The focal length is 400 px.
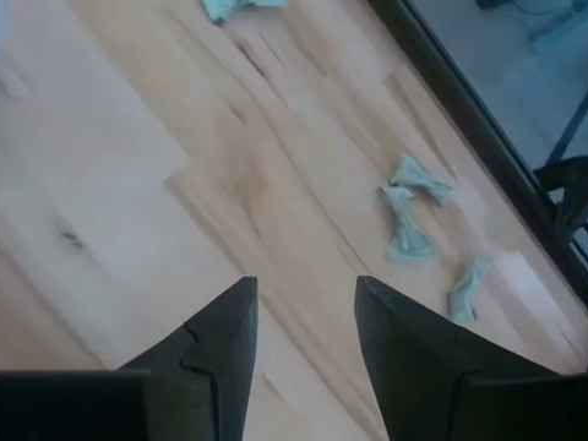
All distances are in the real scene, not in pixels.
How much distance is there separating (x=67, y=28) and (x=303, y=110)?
0.14 metres

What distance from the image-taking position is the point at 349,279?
24.7 cm

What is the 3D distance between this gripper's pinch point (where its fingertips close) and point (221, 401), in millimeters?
51

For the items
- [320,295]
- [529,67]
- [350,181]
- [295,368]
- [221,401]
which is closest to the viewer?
[221,401]

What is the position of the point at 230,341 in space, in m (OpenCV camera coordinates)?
(-0.011, 0.021, 0.068)

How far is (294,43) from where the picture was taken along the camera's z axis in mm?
280

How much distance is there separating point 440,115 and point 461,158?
40 millimetres

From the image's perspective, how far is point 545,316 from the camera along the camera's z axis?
1.111ft

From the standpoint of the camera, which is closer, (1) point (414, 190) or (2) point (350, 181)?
(2) point (350, 181)

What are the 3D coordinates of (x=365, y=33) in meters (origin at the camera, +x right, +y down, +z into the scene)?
(0.057, -0.151, 0.324)

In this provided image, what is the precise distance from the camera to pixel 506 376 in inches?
2.29

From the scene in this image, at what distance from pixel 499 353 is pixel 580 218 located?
34.4 centimetres

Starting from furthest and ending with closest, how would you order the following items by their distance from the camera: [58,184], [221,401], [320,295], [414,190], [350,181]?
[414,190]
[350,181]
[320,295]
[58,184]
[221,401]

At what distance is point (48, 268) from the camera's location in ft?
0.54

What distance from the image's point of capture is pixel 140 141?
203 millimetres

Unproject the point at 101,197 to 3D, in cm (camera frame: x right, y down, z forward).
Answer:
(-9.3, -1.1, 18.5)

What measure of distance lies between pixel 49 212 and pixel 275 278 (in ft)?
0.38

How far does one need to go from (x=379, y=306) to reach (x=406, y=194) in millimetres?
199

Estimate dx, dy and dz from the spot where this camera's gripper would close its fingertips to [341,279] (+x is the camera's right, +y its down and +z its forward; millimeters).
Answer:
(24, 17, 134)

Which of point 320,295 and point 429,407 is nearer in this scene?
point 429,407

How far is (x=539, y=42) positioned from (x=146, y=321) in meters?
3.21

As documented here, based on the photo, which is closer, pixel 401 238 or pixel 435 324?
pixel 435 324

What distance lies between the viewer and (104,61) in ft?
0.67

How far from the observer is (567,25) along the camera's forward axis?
2.82m

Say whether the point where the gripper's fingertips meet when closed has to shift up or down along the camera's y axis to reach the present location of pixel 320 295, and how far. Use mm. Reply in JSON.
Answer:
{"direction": "down", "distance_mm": 25}

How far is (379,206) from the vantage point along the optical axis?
0.28 m

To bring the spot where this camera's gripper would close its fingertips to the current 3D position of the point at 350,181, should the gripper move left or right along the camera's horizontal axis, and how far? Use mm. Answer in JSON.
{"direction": "right", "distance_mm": 34}
